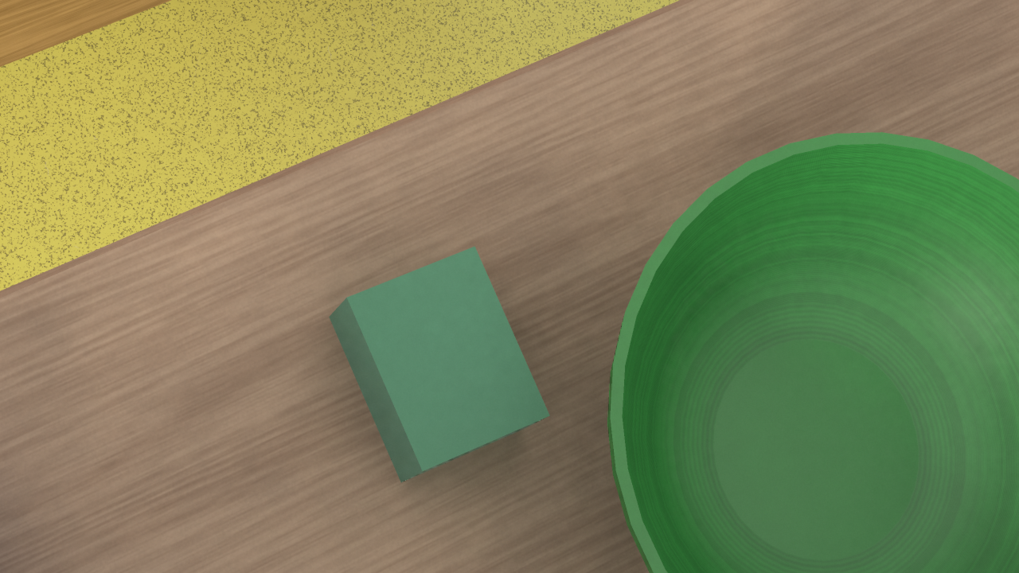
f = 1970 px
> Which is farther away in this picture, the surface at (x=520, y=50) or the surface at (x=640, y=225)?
the surface at (x=520, y=50)
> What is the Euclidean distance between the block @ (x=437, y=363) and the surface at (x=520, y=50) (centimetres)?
103.8 cm
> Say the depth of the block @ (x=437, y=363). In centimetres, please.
48.3 cm
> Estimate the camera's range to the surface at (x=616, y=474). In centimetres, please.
46.1 cm
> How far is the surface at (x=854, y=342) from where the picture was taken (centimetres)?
53.7 cm
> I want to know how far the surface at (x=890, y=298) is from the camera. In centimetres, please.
53.5 cm
